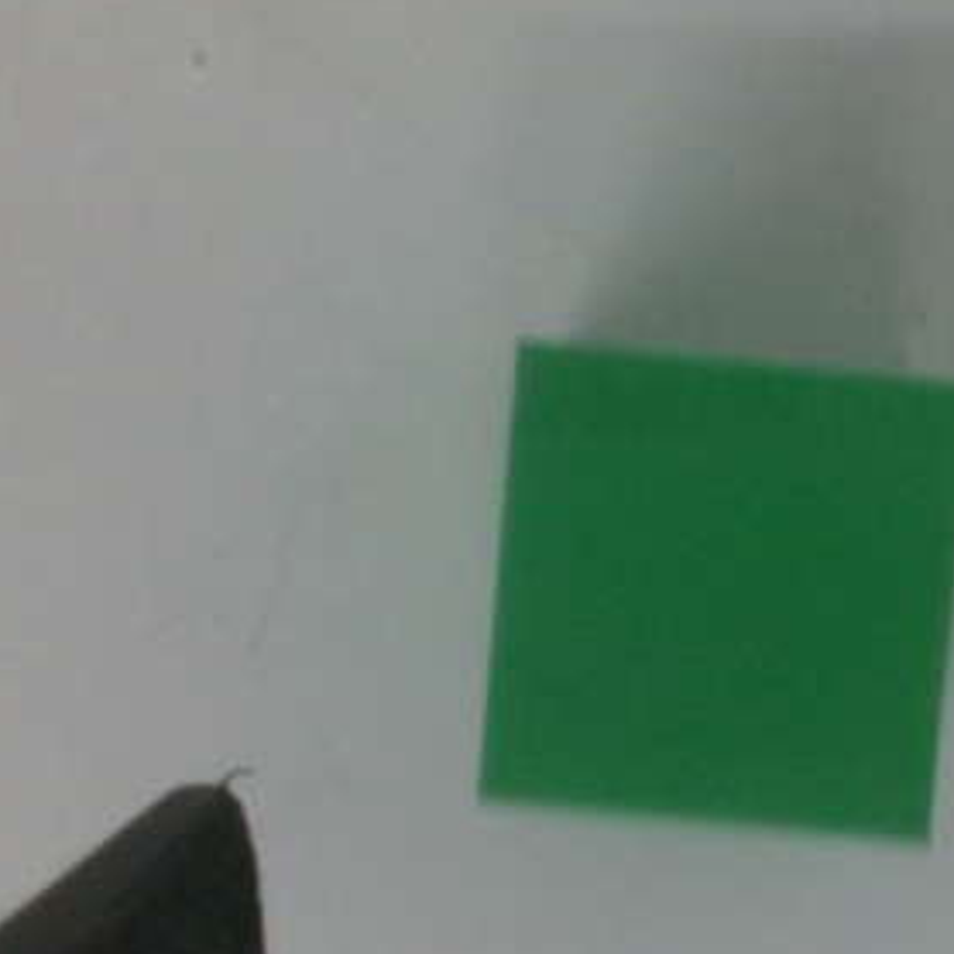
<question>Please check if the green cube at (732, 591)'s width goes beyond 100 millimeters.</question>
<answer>no</answer>
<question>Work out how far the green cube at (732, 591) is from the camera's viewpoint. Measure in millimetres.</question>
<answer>171</answer>
